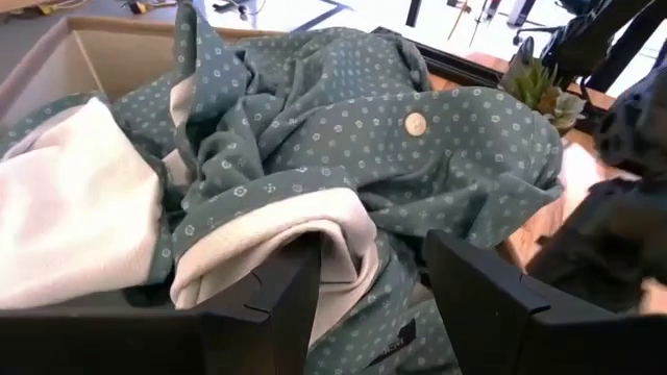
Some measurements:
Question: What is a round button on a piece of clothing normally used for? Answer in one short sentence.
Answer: It is normally used to fasten parts of the clothing together.

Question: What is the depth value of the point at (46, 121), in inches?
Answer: 7.4

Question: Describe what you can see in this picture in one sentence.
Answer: A crumpled grey-green patterned cloth item with a pale lining lies partly in a box between two dark gripper fingers, with a small succulent plant behind it.

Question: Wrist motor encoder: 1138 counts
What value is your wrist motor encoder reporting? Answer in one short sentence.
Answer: My wrist motor encoder reads 1138 counts.

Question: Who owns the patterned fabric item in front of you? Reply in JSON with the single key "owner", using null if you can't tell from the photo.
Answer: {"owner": null}

